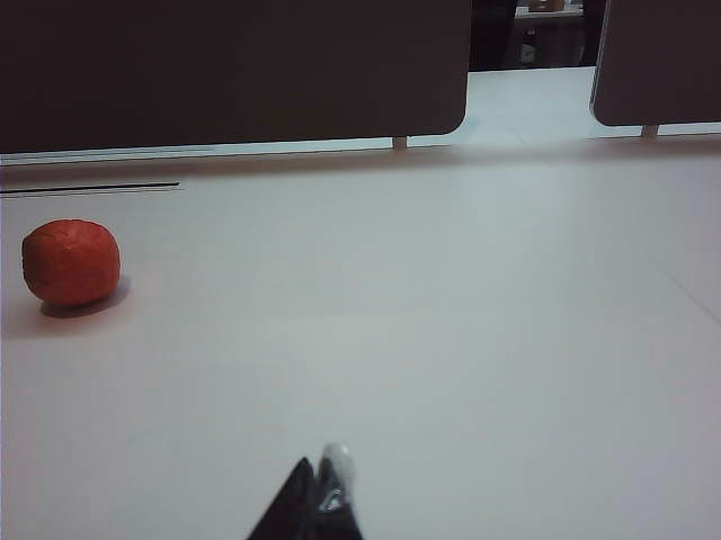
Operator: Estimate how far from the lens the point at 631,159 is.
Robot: About 73.0 cm from the camera.
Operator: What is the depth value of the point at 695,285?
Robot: Estimated at 43.4 cm.
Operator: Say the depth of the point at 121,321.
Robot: Close to 41.6 cm.
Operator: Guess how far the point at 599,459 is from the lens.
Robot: About 28.1 cm.
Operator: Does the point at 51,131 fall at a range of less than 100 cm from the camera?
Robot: yes
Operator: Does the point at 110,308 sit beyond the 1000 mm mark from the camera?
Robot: no
